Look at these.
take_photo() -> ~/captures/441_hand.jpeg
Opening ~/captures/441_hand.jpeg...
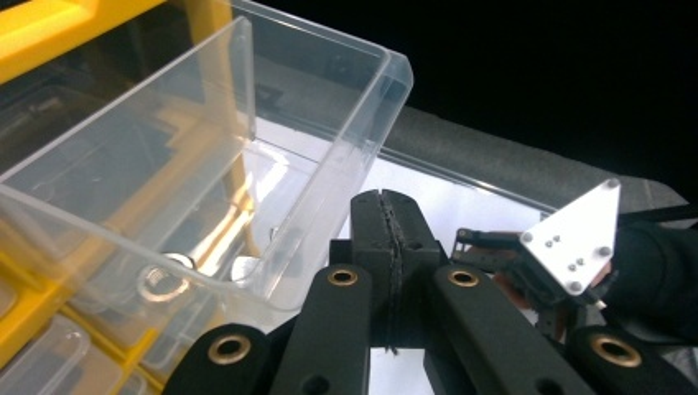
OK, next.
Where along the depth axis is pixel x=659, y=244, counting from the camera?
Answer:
Close to 13.8 inches.
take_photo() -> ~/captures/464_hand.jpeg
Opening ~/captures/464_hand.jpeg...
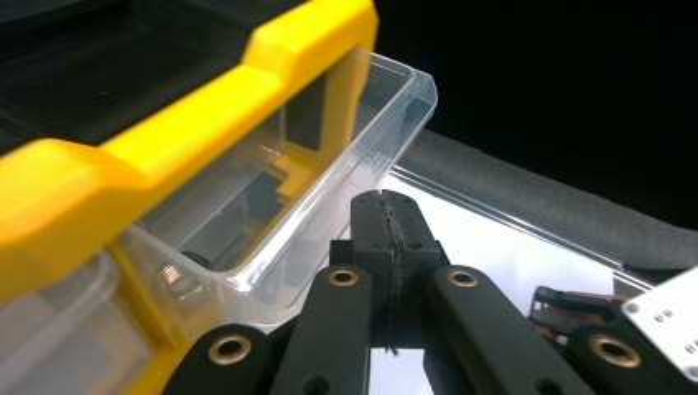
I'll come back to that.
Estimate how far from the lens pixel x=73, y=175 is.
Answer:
The depth is 2.6 inches.
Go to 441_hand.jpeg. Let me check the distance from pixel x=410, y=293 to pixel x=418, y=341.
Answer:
Roughly 0.5 inches.
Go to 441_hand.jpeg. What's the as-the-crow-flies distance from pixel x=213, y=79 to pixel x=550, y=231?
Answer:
9.8 inches
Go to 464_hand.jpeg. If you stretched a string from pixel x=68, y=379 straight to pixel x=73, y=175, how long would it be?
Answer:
Estimated: 2.6 inches.
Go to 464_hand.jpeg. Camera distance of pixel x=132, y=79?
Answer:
It's 3.9 inches away.
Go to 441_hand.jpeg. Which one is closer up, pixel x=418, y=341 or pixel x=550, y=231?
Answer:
Pixel x=418, y=341.
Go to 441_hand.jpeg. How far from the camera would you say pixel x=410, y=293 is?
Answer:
Depth: 3.1 inches.
